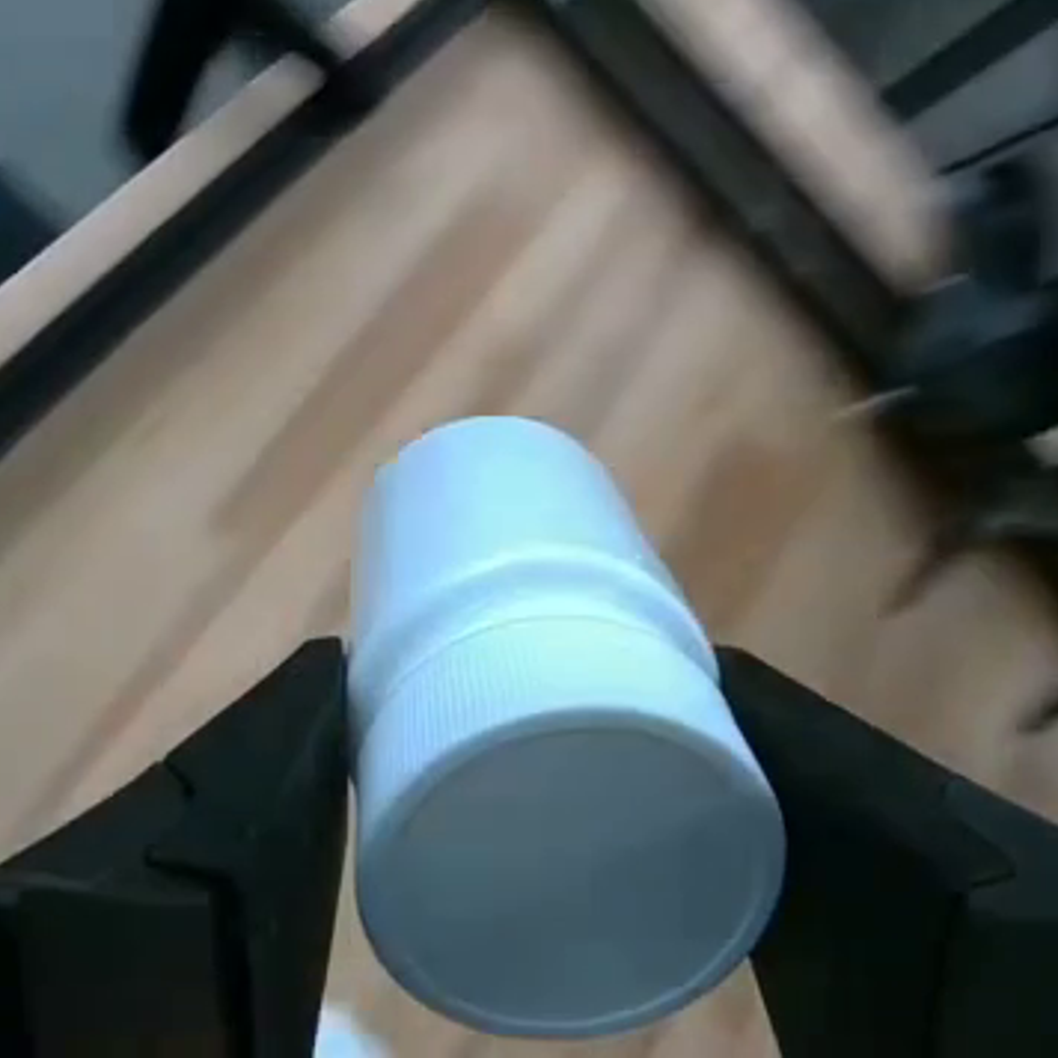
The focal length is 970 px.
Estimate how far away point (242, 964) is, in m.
0.064
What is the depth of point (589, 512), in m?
0.111
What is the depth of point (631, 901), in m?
0.080
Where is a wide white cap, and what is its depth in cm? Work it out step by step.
Pixel: (569, 803)
Endpoints: (355, 734), (732, 720)
Apparent span = sqrt((732 - 355)^2 + (734 - 720)^2) = 377 px
Actual span ≈ 3.2 cm
Distance from the camera = focal length * actual span / apparent span = 970 * 3.2 / 377 = 8.2 cm
